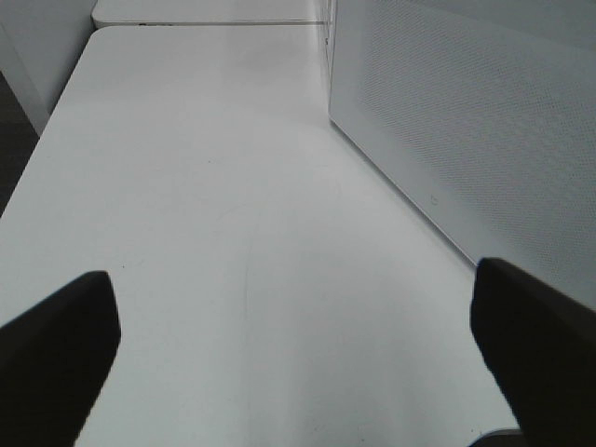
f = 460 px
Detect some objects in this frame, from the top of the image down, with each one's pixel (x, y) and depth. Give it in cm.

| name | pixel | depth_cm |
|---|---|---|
| gray panel | [42, 42] | 56.3 |
| gray panel | [482, 113] | 33.4 |

